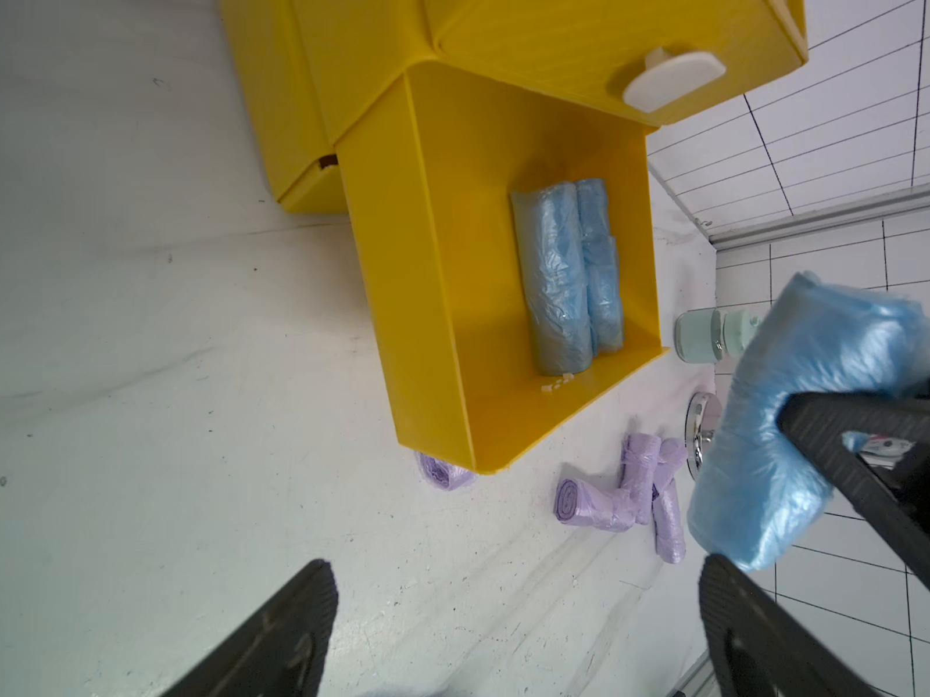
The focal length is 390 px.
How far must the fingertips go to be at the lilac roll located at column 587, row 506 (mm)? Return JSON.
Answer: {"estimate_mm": 303}
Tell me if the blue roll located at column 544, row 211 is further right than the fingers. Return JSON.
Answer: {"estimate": true}
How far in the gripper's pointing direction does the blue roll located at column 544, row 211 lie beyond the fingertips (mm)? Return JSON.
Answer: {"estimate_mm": 175}
